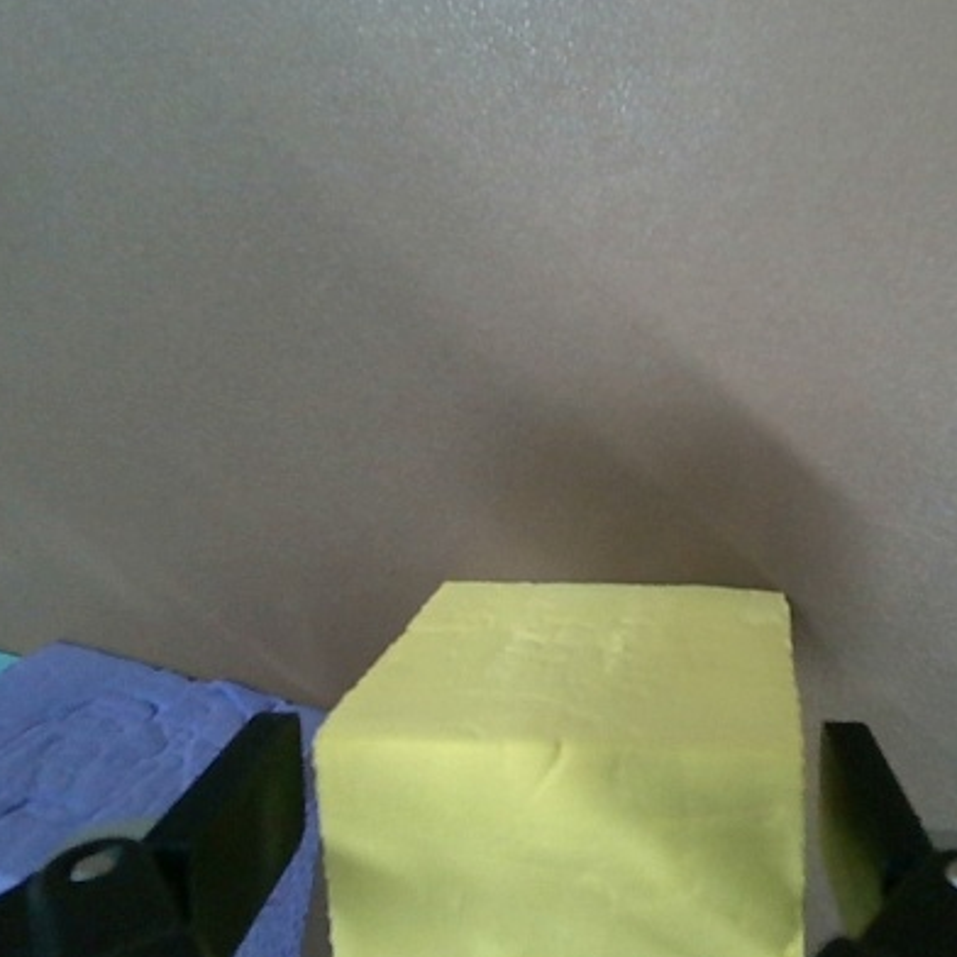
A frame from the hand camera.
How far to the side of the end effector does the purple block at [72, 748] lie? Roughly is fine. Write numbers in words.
Left: eight centimetres.
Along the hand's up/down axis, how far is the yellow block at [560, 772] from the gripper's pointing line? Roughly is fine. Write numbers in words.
Up: two centimetres.
